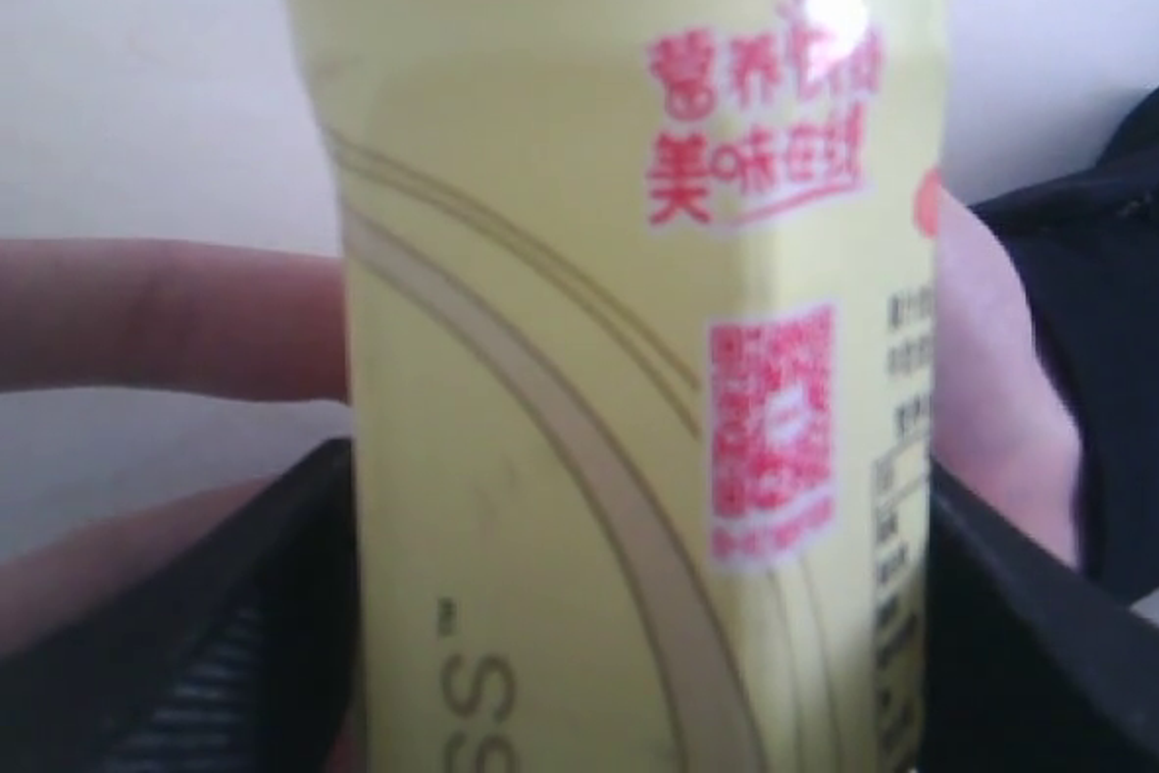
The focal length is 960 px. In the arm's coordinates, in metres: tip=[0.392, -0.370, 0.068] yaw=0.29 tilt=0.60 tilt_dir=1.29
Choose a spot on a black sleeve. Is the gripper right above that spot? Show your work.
Black sleeve: pixel (1134, 248)
Where the gripper would land: (637, 516)
Error right in the image ≈ 0.110 m
Error up in the image ≈ 0.042 m
Image right, in the arm's axes = (cos(yaw), sin(yaw)) = (cos(0.29), sin(0.29)) = (0.958, 0.286)
Image up, in the arm's axes = (-sin(yaw), cos(yaw)) = (-0.286, 0.958)
Move = error right × image right + error up × image up = 0.110 × (0.958, 0.286) + 0.042 × (-0.286, 0.958) = (0.093, 0.072) m
Goal = tip + move = (0.392, -0.370) + (0.093, 0.072) = (0.485, -0.298) m
Distance to move = √(0.093² + 0.072²) = 0.118 m
Lined up (within 0.02 m)? 0.118 ≥ 0.02, so no
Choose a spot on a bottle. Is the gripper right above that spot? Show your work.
Bottle: pixel (624, 77)
Where the gripper would land: (637, 516)
Error right in the image ≈ -0.020 m
Error up in the image ≈ 0.038 m
Image right, in the arm's axes = (cos(yaw), sin(yaw)) = (cos(0.29), sin(0.29)) = (0.958, 0.286)
Image up, in the arm's axes = (-sin(yaw), cos(yaw)) = (-0.286, 0.958)
Move = error right × image right + error up × image up = -0.020 × (0.958, 0.286) + 0.038 × (-0.286, 0.958) = (-0.030, 0.031) m
Goal = tip + move = (0.392, -0.370) + (-0.030, 0.031) = (0.362, -0.339) m
Distance to move = √((-0.030)² + 0.031²) = 0.043 m
Lined up (within 0.02 m)? 0.043 ≥ 0.02, so no
